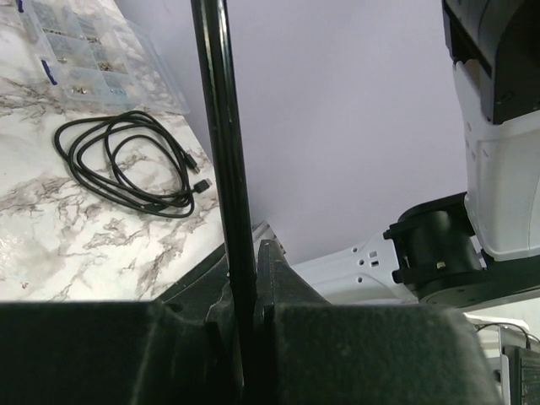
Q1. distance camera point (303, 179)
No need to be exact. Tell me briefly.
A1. About 69 cm from the camera.

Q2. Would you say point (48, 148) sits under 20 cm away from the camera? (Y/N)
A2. N

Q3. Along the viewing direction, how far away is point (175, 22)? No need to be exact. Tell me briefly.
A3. 68 cm, roughly.

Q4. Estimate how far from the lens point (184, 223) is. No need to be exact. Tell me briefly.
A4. Roughly 59 cm from the viewpoint.

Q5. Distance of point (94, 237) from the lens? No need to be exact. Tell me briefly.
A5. The camera is 45 cm from point (94, 237).

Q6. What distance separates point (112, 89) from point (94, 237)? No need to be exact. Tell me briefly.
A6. Best guess: 26 cm.

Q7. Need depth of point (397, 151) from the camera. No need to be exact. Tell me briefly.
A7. The camera is 60 cm from point (397, 151).

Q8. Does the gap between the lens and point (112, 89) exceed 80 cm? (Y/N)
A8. N

